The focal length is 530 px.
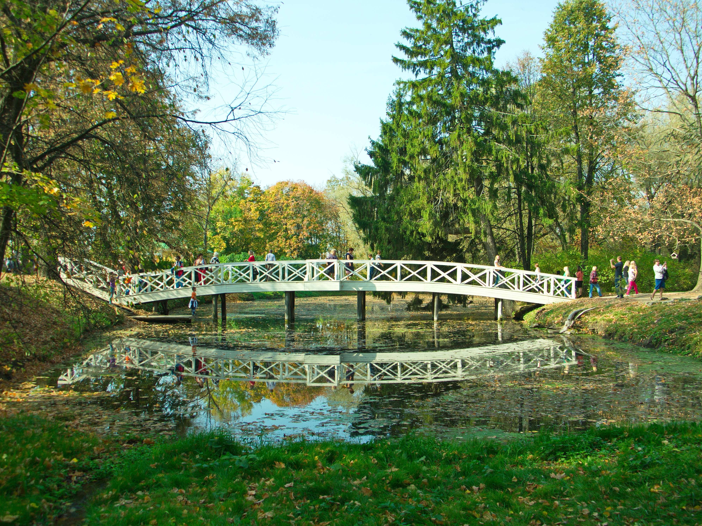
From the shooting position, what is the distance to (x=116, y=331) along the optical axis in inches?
729

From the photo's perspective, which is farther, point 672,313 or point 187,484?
point 672,313

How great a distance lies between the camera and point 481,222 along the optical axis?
22.6 m

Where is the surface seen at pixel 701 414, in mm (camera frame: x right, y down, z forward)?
(4981, 2158, 7514)

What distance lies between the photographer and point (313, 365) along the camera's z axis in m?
12.5

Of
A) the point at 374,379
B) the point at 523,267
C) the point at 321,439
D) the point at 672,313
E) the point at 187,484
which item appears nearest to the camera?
the point at 187,484

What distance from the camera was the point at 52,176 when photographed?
9052mm

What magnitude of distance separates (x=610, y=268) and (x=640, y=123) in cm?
975

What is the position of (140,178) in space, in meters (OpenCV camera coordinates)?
(-3.54, -1.43, 8.88)

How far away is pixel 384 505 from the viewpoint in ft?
14.8

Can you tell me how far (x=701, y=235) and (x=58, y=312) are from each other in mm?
23673

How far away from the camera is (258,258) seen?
42.4m

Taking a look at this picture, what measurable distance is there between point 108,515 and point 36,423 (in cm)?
276

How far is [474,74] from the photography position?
77.1 feet

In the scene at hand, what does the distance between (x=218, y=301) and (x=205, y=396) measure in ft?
70.6

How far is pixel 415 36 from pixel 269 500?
22783 millimetres

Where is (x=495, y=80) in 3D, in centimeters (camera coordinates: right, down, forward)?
(627, -795, 2298)

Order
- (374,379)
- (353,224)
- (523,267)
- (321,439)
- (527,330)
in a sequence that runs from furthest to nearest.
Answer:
(353,224), (523,267), (527,330), (374,379), (321,439)

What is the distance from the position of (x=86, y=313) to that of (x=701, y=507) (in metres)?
8.97

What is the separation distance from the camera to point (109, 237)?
9304mm

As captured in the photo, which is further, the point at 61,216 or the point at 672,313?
the point at 672,313

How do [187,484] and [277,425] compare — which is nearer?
[187,484]

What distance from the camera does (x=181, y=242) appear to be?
1307cm
